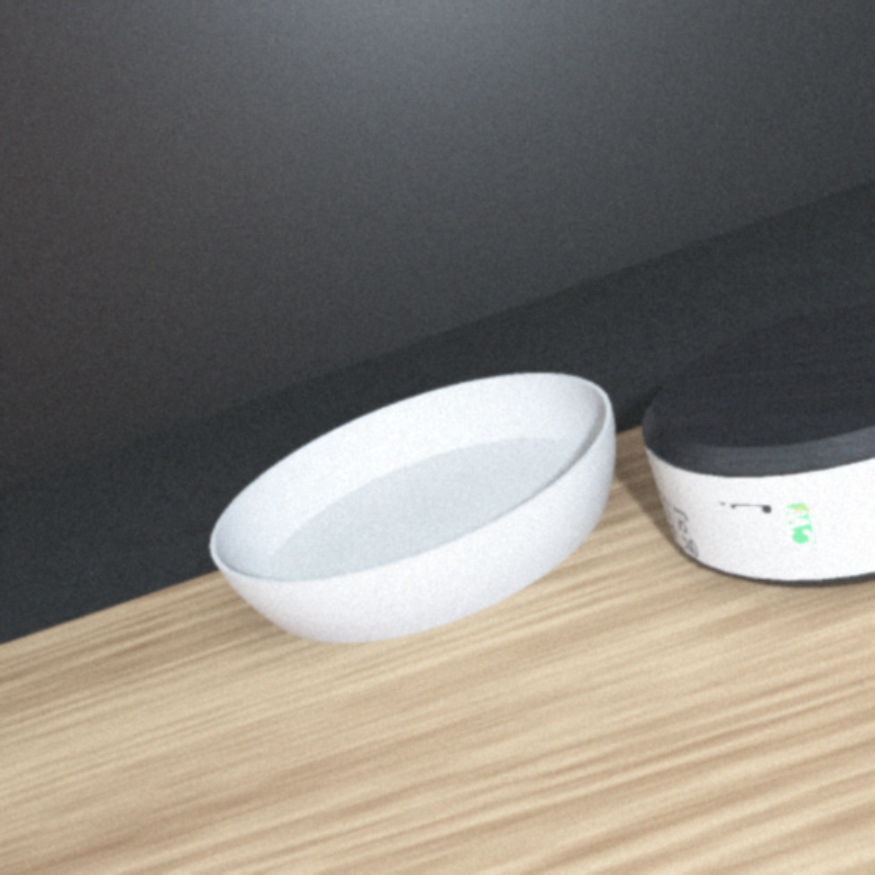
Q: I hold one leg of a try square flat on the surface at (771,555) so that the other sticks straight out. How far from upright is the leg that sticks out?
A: 90°.
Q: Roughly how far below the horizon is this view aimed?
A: 20°.
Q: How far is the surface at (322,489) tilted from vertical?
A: 22°.
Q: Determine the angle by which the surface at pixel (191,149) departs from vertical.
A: 0°.
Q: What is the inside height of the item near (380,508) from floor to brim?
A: 0.8 inches.
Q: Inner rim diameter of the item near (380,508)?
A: 4.7 inches.
